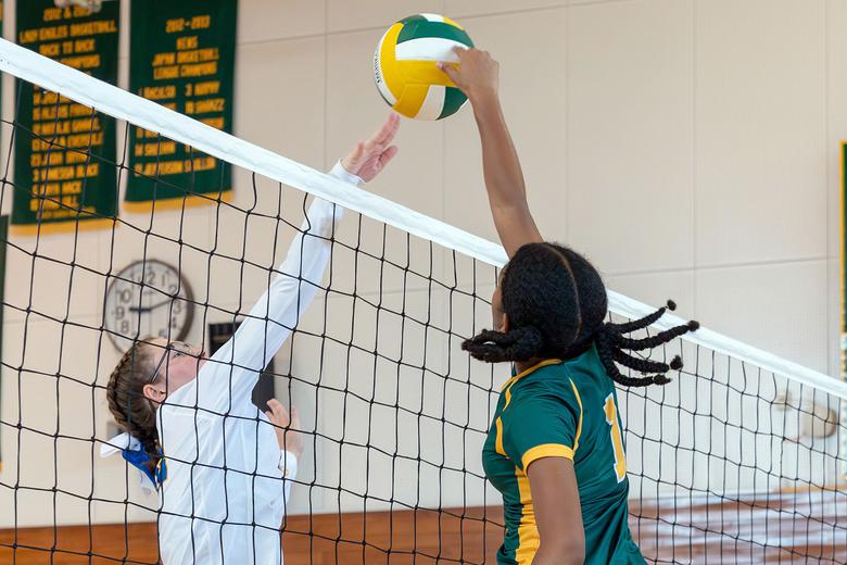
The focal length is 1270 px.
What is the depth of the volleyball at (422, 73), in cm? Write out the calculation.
Edges: (425, 12), (424, 120)
True size ≈ 28.8 cm
Apparent size = √((425 - 424)² + (120 - 12)²) = 108 px
Depth = focal length · true size / apparent size = 1270 · 28.8 / 108 = 338.7 cm
